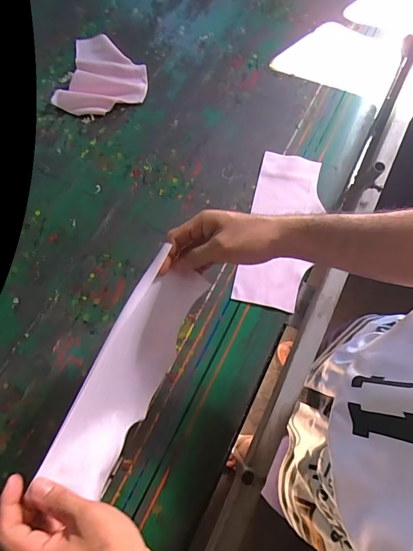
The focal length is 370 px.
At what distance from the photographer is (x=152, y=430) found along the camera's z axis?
498 millimetres

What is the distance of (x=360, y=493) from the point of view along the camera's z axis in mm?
335

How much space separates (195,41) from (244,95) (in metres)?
0.166

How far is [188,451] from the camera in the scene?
50.6cm

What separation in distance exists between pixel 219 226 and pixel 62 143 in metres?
0.408

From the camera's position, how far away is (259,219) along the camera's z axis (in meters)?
0.414

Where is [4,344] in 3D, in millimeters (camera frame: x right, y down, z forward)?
(-296, 101, 540)

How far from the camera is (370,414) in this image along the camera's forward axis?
0.344m

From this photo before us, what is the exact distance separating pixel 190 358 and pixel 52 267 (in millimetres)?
261

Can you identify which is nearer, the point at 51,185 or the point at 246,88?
the point at 51,185

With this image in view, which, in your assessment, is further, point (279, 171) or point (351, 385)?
point (279, 171)

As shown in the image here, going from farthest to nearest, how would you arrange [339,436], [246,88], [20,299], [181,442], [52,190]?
[246,88] > [52,190] > [20,299] > [181,442] > [339,436]

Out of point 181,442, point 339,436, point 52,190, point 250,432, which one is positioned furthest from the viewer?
point 250,432

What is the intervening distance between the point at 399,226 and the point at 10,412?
0.548m

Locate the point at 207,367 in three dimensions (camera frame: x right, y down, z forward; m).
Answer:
(0.002, 0.135, 0.541)

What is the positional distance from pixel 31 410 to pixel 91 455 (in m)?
0.177

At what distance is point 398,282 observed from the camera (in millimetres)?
435

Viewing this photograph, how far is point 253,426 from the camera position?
129.5cm

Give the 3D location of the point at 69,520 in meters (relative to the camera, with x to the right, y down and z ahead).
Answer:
(-0.114, 0.203, 0.305)

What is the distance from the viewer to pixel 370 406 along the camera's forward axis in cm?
34.2

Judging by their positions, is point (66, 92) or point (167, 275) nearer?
point (167, 275)

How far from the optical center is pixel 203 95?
0.704 m

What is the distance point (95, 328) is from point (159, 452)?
0.195 meters
